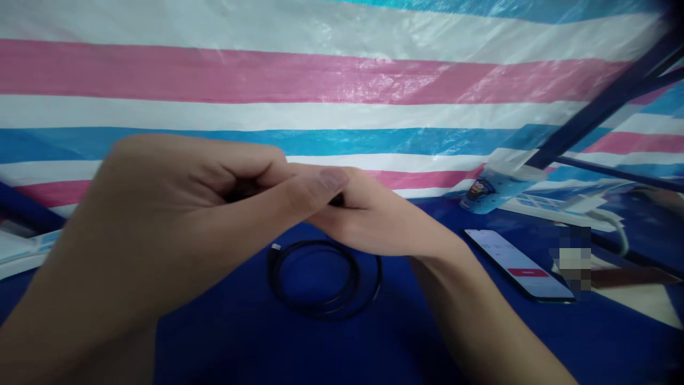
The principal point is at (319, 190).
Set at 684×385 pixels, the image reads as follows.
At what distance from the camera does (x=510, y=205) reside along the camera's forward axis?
442 mm

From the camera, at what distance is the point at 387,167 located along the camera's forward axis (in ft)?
1.399

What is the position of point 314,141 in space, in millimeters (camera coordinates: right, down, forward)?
(-10, -137, 352)

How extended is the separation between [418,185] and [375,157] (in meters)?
0.174

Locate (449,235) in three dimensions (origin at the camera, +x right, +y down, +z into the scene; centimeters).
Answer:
(8.2, 3.7, 10.6)

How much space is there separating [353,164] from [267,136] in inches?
8.70

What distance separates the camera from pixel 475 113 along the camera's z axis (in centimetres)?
33.8

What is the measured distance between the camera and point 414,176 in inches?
17.22

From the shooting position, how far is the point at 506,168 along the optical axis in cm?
36.5

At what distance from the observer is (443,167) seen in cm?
41.4

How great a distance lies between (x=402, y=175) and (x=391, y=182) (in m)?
0.035

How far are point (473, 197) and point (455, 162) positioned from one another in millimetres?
127

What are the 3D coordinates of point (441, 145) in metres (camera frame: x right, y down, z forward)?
(0.273, -0.134, 0.377)

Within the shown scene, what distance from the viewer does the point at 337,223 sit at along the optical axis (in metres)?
0.084

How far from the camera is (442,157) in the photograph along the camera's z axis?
0.390m

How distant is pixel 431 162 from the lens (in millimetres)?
399
